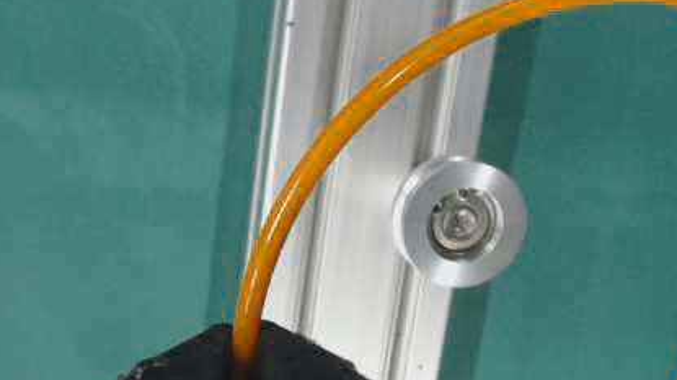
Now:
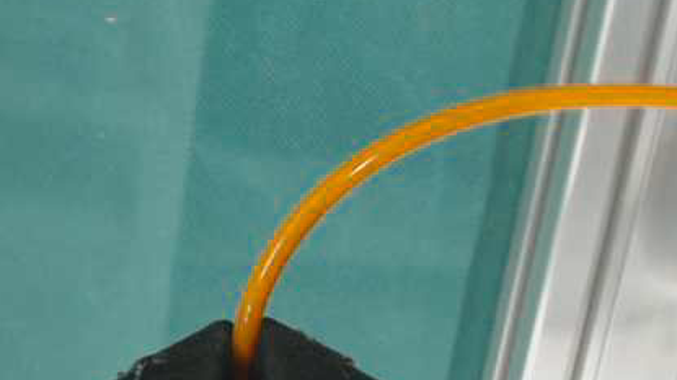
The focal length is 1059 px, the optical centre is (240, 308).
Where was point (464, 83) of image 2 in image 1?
[196, 20]
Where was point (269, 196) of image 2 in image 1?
[30, 129]
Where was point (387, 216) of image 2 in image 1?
[139, 142]
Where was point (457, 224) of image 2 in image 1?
[204, 147]
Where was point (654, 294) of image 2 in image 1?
[368, 199]
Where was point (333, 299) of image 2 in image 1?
[98, 220]
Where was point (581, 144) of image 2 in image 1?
[287, 67]
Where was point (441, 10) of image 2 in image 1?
out of view
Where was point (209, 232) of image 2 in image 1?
out of view
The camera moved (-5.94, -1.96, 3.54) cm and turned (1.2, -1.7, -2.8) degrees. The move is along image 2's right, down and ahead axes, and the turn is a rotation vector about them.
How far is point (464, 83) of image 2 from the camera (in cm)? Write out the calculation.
Same point in image 1: (196, 20)
Lens distortion: small
Corrected for the turn = (196, 20) rotated by (-1.2, 1.7, 2.8) degrees = (241, 43)
Shift in x = 241 - 464 = -223 px
Pixels from centre = 241 - 240 = 1 px
Depth = (focal length × move right - pixels from centre × move ahead) / shift = (1059 × (-5.94) - 1 × 3.54) / (-223) = (-6290.46 - 3.54) / (-223) = -6294 / (-223) = 28.2 cm
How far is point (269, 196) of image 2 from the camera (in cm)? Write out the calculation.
Same point in image 1: (30, 129)
Lens distortion: small
Corrected for the turn = (30, 129) rotated by (-1.2, 1.7, 2.8) degrees = (71, 143)
Shift in x = 71 - 269 = -198 px
Pixels from centre = 71 - 240 = -169 px
Depth = (focal length × move right - pixels from centre × move ahead) / shift = (1059 × (-5.94) - (-169) × 3.54) / (-198) = (-6290.46 - (-598.26)) / (-198) = -5692.2 / (-198) = 28.7 cm
